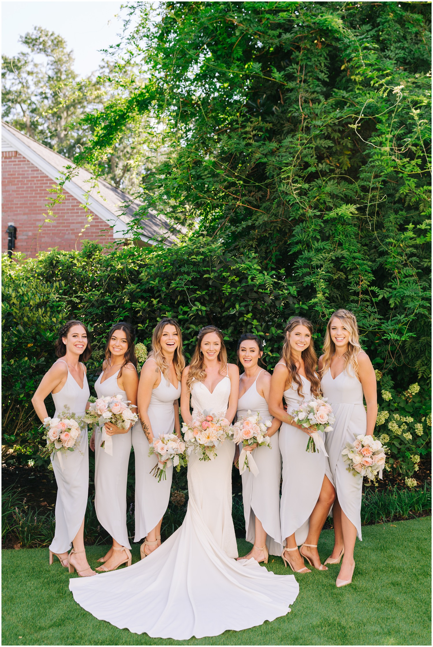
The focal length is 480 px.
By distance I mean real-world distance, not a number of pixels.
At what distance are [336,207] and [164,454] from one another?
12.5ft

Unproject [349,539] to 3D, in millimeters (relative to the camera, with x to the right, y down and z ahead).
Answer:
(1195, 1945, 4332)

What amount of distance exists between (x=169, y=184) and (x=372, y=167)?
2685 millimetres

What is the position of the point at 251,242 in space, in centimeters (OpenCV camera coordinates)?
(48, -113, 669)

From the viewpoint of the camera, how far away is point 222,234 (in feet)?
21.9

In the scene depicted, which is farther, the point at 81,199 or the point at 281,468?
the point at 81,199

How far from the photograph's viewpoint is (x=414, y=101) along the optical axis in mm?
5930

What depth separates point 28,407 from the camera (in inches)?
230

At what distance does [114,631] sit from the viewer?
11.6ft

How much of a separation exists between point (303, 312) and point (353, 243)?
41.9 inches

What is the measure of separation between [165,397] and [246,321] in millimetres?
1593

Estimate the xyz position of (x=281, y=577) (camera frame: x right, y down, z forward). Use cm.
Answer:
(57, 224, 424)

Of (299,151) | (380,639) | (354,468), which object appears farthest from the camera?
(299,151)

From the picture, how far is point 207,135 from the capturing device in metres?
7.04

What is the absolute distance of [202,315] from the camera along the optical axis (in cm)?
587

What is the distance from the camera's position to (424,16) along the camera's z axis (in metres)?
6.71

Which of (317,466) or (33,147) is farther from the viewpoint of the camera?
(33,147)

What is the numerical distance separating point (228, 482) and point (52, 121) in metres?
28.4

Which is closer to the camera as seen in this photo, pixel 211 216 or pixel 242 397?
pixel 242 397

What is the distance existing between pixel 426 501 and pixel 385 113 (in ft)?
15.8

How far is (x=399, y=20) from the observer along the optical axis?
664 cm

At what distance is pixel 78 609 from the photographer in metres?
3.81

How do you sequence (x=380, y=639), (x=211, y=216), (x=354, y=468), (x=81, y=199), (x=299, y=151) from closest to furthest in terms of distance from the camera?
1. (x=380, y=639)
2. (x=354, y=468)
3. (x=299, y=151)
4. (x=211, y=216)
5. (x=81, y=199)
